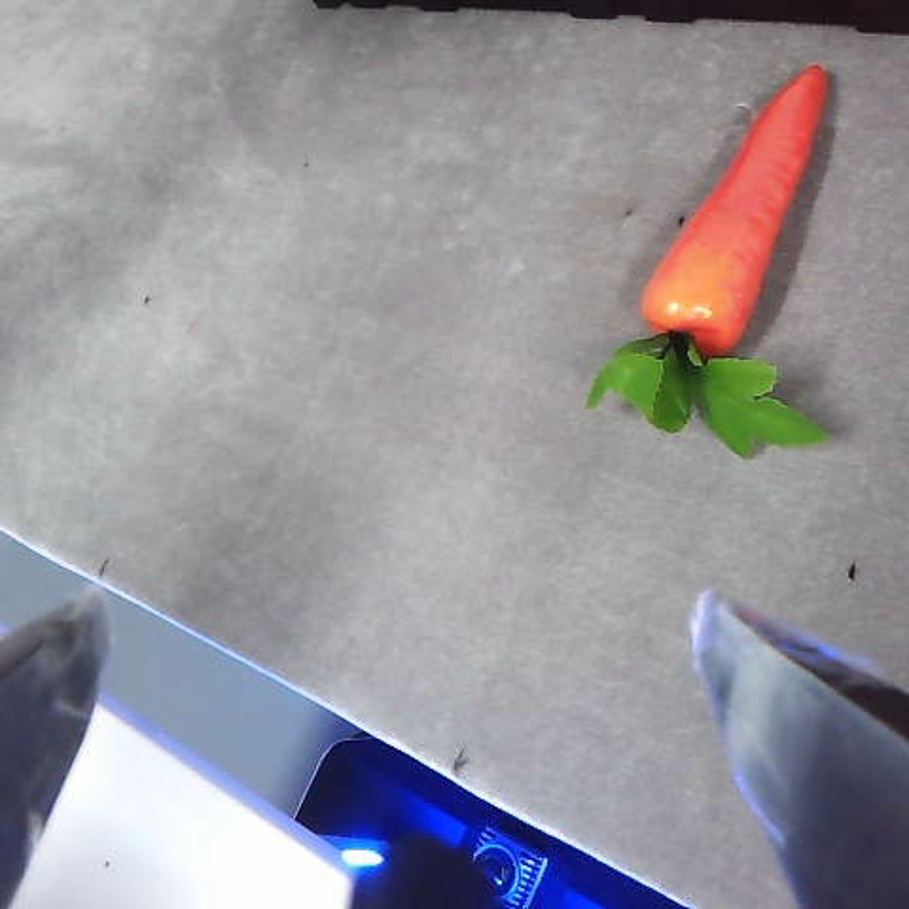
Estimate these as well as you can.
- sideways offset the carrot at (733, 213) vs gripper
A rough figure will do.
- 5 inches right.
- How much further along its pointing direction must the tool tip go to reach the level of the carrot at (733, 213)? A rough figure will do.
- Approximately 9 inches.
